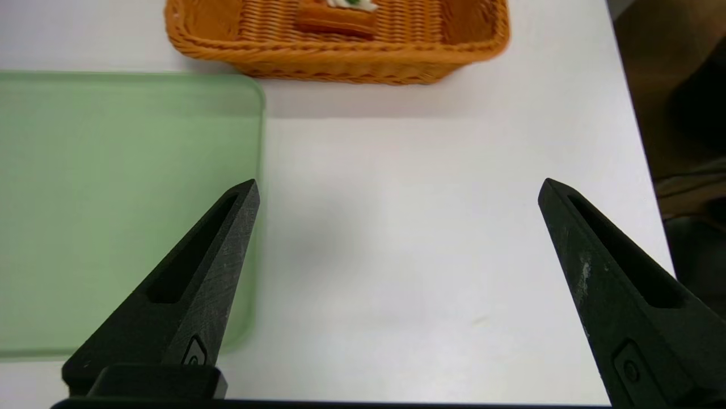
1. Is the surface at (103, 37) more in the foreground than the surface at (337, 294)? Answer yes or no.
No
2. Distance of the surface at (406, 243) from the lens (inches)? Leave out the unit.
13.8
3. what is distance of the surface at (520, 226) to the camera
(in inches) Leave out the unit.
14.3
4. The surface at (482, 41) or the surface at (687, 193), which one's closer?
surface at (482, 41)
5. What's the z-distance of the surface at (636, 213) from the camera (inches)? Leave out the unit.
14.8
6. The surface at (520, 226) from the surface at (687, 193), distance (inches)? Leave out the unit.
53.0
